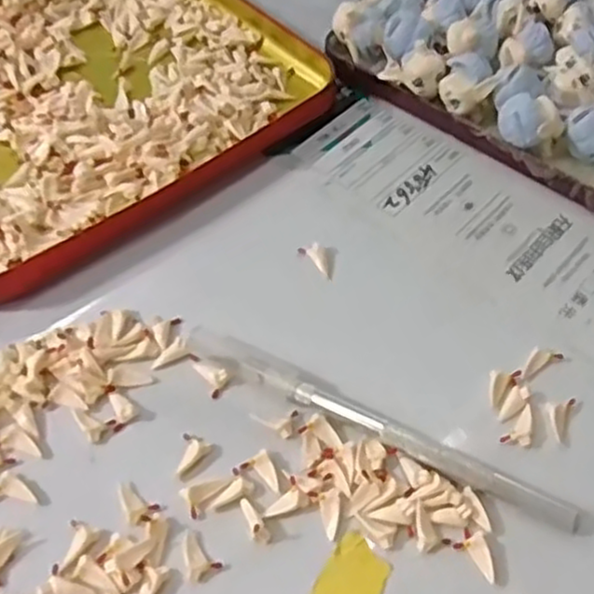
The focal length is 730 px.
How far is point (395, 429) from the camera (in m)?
0.25
